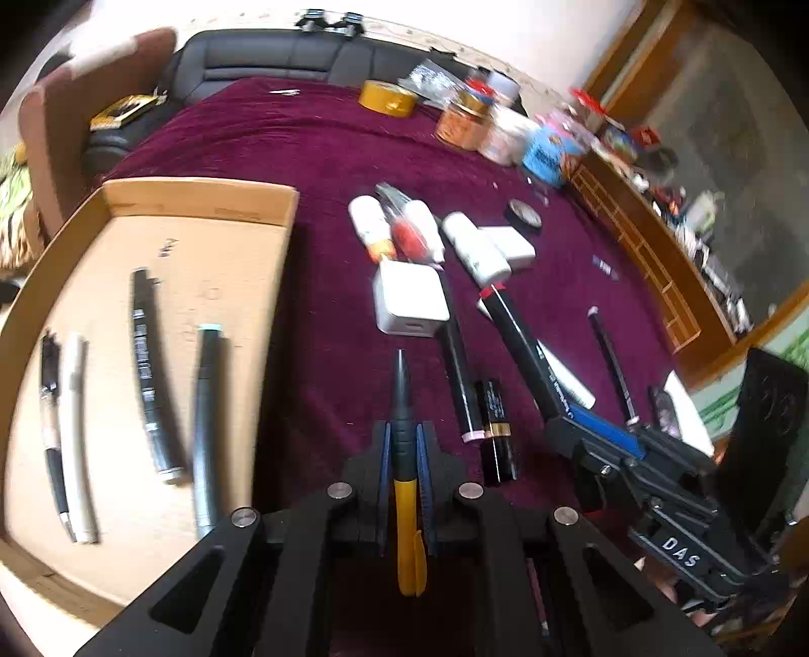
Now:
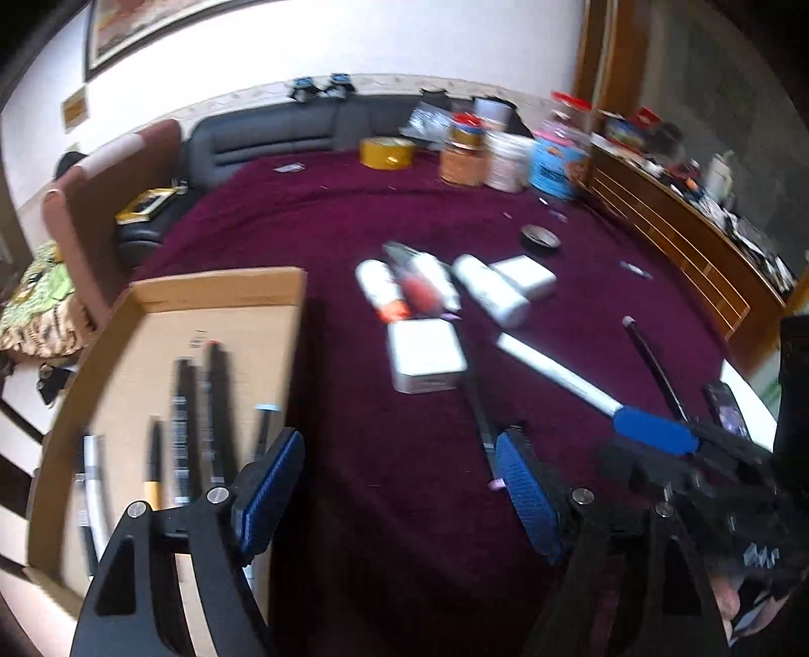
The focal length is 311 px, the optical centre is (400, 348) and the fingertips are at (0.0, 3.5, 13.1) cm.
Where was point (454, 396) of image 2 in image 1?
[433, 345]
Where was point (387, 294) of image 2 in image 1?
[379, 233]
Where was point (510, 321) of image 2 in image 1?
[491, 284]
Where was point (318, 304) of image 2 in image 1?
[302, 230]
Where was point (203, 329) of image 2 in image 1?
[177, 238]
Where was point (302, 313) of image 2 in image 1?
[289, 235]
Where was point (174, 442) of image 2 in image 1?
[135, 357]
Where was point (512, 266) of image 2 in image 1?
[500, 234]
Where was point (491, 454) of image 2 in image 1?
[467, 407]
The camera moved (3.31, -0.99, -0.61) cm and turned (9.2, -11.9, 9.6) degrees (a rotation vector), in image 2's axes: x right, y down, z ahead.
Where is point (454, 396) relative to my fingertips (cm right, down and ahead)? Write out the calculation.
Same point in image 1: (433, 345)
Lens distortion: small
With the camera's turn undone = (433, 345) rotated by (-9.2, 11.9, -9.6) degrees = (505, 385)
Disparity in x = 505 - 454 = 51 px
Pixels from centre = 505 - 400 = 105 px
Depth = (focal length × move right - pixels from centre × move ahead) / disparity = (311 × 3.31 - 105 × (-0.61)) / 51 = (1029.41 - (-64.05)) / 51 = 1093.46 / 51 = 21.4 cm
Right of the camera = (x - centre x) × depth / focal length = (454 - 400) × 21.4 / 311 = 3.7 cm
Down from the camera = (y - centre y) × depth / focal length = (396 - 348) × 21.4 / 311 = 3.3 cm
From the fingertips = (right, down, depth) - fingertips = (3.7, 3.3, 21.4) - (0.0, 3.5, 13.1) = (3.7, -0.2, 8.3) cm
Between the fingers? no
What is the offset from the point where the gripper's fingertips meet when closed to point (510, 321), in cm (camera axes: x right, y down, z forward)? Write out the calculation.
Same point in image 1: (491, 284)
Lens distortion: small
With the camera's turn undone = (491, 284) rotated by (-9.2, 11.9, -9.6) degrees = (554, 311)
Disparity in x = 554 - 510 = 44 px
Pixels from centre = 554 - 400 = 154 px
Depth = (focal length × move right - pixels from centre × move ahead) / disparity = (311 × 3.31 - 154 × (-0.61)) / 44 = (1029.41 - (-93.94)) / 44 = 1123.35 / 44 = 25.5 cm
Right of the camera ≈ 9.5 cm
Down from the camera ≈ -2.3 cm
From the fingertips = (right, down, depth) - fingertips = (9.5, -2.3, 25.5) - (0.0, 3.5, 13.1) = (9.5, -5.8, 12.4) cm
Between the fingers? no
